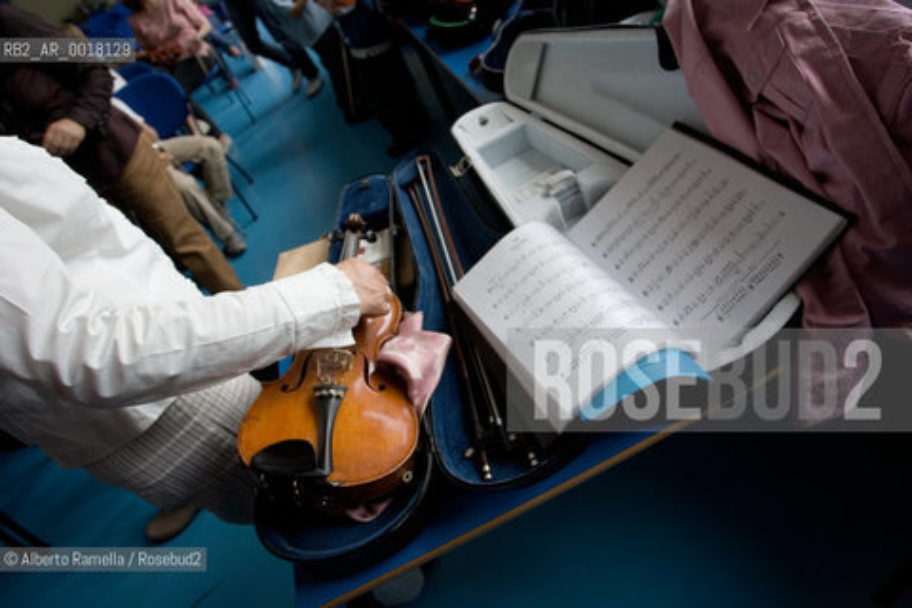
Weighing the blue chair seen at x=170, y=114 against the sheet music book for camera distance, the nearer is the sheet music book.
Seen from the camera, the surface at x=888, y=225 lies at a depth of 0.566 m.
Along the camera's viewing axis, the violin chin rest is 0.629 m out.
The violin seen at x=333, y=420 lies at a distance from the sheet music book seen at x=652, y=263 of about 0.482 m.
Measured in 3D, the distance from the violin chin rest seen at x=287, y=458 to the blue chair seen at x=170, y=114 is 1.836 m.
